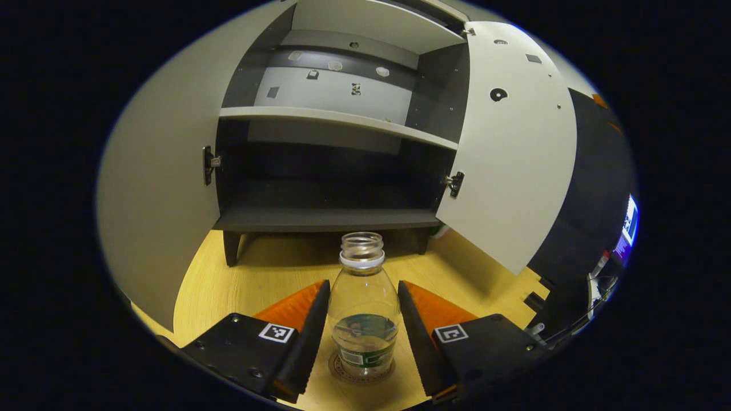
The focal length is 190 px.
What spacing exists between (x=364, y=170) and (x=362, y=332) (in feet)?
1.64

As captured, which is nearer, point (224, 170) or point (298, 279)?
point (224, 170)

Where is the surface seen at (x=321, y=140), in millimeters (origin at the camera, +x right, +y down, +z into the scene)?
(-117, -214, 463)

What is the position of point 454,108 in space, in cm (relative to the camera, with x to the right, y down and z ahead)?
(21.8, -27.2, 33.8)

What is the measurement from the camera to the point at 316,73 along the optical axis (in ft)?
1.22

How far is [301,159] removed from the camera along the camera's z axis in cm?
47.0

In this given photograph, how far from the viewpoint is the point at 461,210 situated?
1.055ft

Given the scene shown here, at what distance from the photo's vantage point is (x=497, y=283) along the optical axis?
0.34 meters

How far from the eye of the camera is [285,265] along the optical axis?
322 mm

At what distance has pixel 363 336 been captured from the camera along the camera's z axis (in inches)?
4.17

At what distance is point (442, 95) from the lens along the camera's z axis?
1.213 ft

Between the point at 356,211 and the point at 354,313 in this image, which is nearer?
the point at 354,313

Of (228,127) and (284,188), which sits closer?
(228,127)

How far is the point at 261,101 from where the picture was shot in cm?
36.1

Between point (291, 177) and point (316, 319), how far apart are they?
0.46 meters

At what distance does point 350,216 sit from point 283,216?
0.12m

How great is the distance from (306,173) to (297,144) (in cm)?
10.1

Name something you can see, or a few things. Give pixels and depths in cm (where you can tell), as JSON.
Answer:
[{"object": "light wooden table", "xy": [268, 274], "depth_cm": 28.8}, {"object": "white cabinet", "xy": [337, 114], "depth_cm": 23.2}, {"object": "round brown coaster", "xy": [363, 379]}, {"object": "clear plastic bottle", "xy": [364, 311]}]
